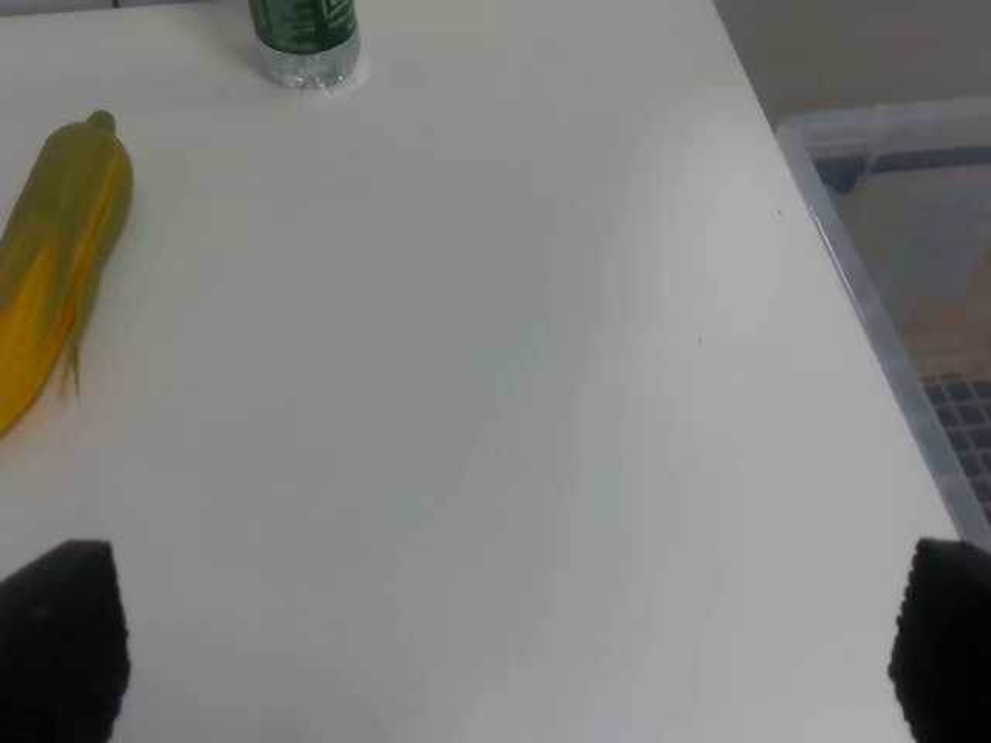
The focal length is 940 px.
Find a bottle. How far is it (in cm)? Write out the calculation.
Pixel: (312, 42)
Edge pixels: (260, 44), (360, 44)
Span in pixels = 360 - 260 = 100 px
Real span: about 5.7 cm
Distance from the camera = focal length * real span / span in pixels = 940 * 5.7 / 100 = 53.6 cm
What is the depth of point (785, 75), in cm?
77.9
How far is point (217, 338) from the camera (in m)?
0.462
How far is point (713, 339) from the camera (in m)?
0.468
